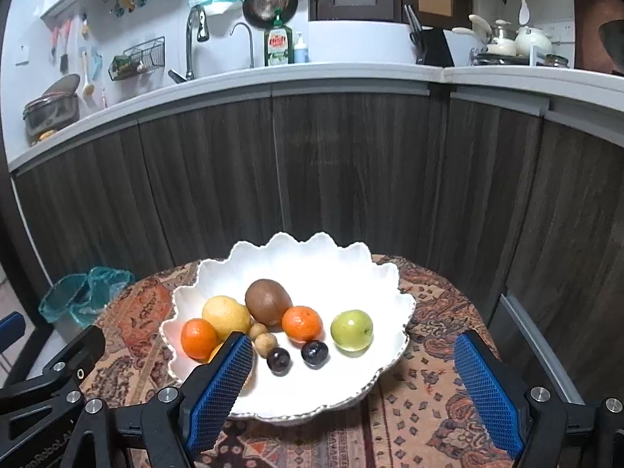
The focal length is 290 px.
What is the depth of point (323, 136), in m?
0.701
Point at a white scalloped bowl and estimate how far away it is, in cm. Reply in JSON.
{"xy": [301, 245], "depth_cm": 42.7}
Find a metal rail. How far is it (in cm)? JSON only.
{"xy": [533, 344], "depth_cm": 40.4}
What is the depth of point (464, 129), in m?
0.594
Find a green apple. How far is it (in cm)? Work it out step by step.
Location: (352, 330)
Opposite edges: (330, 331), (373, 331)
Span in pixels = 373 - 330 = 43 px
Actual span ~ 4.7 cm
Distance from the camera = focal length * actual span / span in pixels = 290 * 4.7 / 43 = 31.7 cm
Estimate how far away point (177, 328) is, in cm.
28.8
